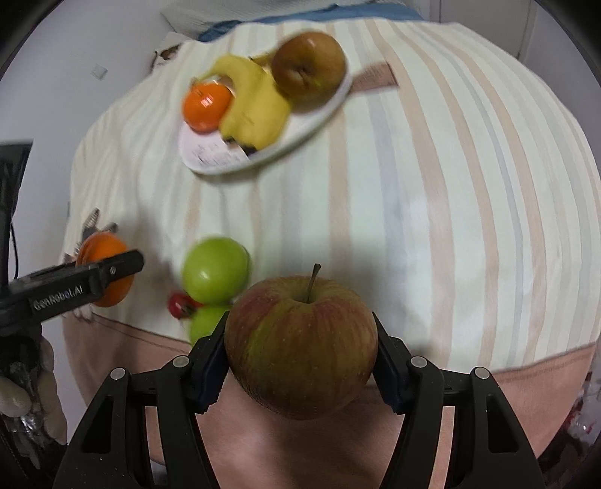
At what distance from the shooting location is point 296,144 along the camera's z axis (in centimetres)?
17.0

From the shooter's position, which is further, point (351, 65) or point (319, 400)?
point (351, 65)

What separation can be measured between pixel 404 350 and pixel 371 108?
0.534ft

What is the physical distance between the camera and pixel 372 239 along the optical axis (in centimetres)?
14.5

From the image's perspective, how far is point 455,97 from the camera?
0.12 m

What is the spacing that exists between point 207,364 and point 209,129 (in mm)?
230

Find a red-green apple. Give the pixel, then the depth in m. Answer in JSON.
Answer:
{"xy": [301, 347], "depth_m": 0.068}

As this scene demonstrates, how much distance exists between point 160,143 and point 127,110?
176mm

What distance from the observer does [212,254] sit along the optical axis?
15.5 centimetres

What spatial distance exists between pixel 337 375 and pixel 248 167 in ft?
0.56

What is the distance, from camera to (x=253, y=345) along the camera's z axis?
0.07 m

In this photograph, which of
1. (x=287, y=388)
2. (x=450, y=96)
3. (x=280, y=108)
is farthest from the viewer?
(x=280, y=108)

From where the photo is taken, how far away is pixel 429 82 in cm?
12.8

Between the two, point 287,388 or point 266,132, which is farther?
point 266,132

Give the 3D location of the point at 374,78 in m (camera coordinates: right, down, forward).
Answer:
(0.064, -0.152, 0.152)

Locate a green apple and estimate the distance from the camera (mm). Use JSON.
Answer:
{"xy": [215, 269], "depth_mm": 152}

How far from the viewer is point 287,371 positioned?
67 millimetres

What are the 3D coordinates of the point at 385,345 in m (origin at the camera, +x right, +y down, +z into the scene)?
(0.035, 0.037, 0.084)

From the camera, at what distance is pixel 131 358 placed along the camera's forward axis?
0.17 meters
